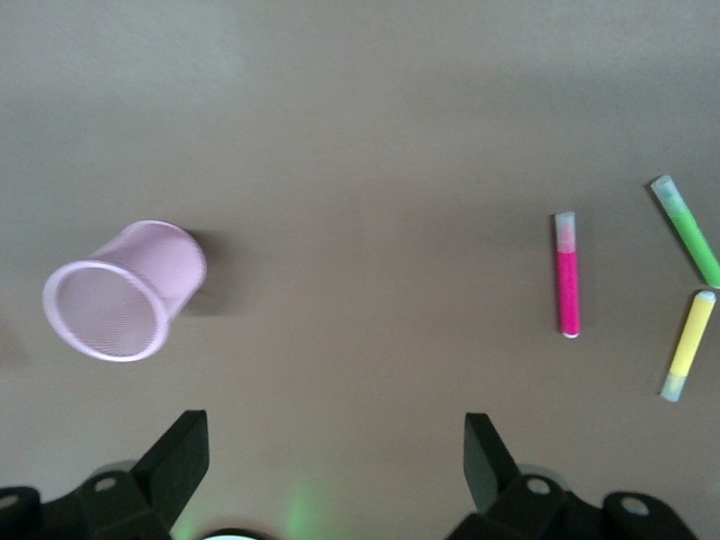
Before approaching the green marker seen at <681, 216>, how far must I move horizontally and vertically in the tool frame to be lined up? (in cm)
It's 29 cm right and 9 cm up.

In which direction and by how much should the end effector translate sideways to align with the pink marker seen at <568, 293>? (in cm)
About 20 cm right, I think.

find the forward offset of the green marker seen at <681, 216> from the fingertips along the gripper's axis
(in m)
0.22 m or so.

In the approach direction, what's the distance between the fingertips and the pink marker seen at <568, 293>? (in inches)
Still 10 in.

